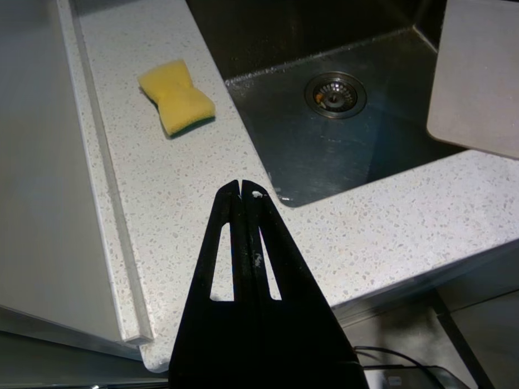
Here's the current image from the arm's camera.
Looking at this photo, which side of the drain holds the yellow sponge, right or left? Format: JSON -> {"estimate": "left"}
If a sheet slid horizontally across the camera's lens and covered the yellow sponge before the drain, which side did it come in from, left or right? Format: JSON -> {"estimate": "left"}
If someone denied that the drain is nearer the camera than the yellow sponge, would they be wrong or right? Format: JSON -> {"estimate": "right"}
Does reaching the drain with the camera take a longer move than reaching the yellow sponge? Format: JSON -> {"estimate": "yes"}
